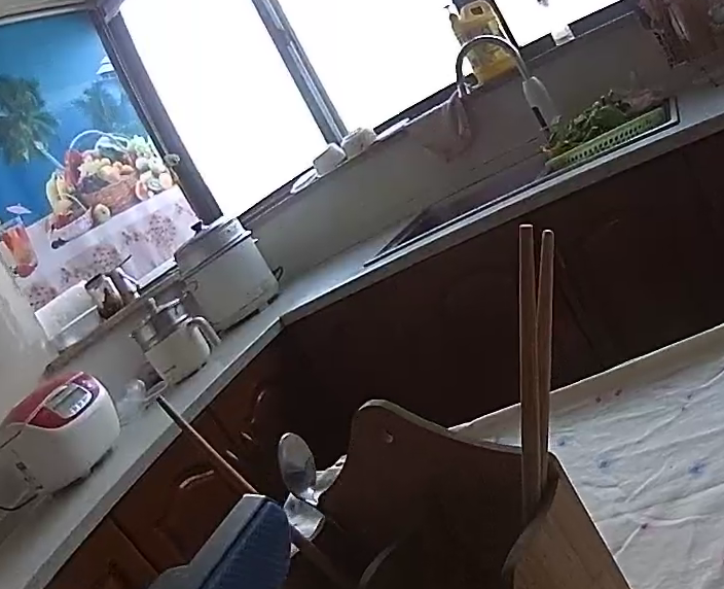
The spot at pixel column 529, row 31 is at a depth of 5.8 ft.
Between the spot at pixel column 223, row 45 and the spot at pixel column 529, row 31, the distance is 3.8 ft.
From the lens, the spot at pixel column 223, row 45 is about 7.5 ft away.
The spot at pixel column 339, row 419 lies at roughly 5.5 ft from the camera.
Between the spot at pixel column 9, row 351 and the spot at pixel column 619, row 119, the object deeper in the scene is the spot at pixel column 9, row 351.
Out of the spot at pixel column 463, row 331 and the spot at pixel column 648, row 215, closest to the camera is the spot at pixel column 648, row 215.
